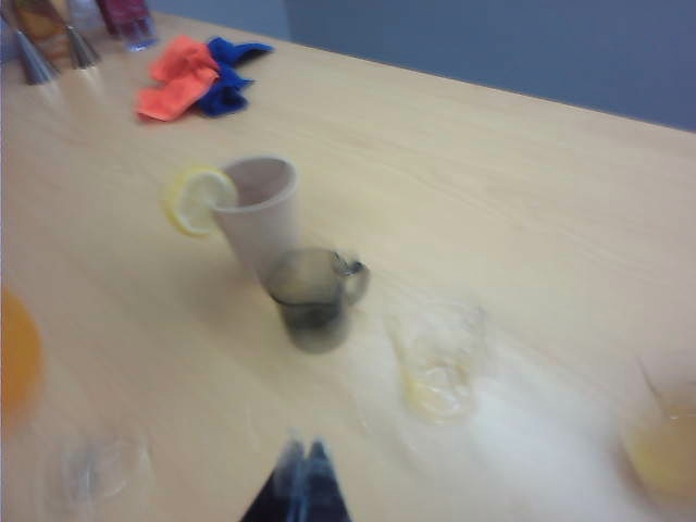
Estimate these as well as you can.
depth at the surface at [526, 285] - 0.375 meters
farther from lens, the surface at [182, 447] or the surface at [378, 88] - the surface at [378, 88]
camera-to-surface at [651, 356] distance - 0.324 meters
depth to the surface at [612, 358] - 0.326 meters
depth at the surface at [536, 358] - 0.333 meters
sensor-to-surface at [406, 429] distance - 0.311 meters
